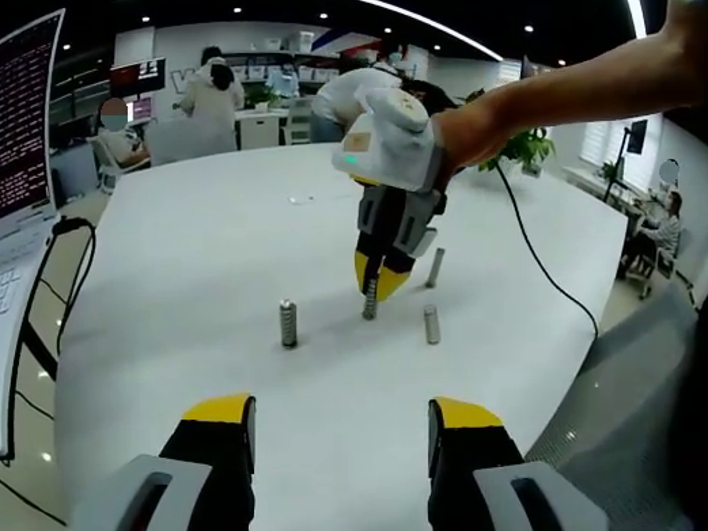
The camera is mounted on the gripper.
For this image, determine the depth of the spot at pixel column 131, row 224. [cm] 46.4
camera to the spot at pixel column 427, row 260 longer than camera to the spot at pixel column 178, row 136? Nope
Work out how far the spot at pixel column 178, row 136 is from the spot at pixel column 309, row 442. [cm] 126.7
